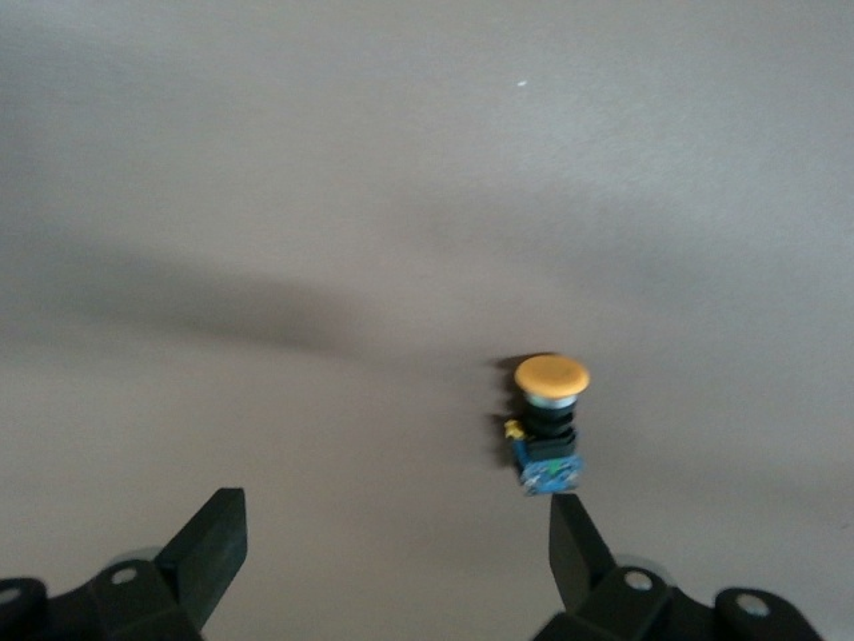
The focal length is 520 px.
What is the maximum extent of the round cap seen at (x=553, y=377)?
I'd say 40 mm.
Please tell me the depth of the round cap seen at (x=553, y=377) as seen from the camera.
Looks like 282 mm.
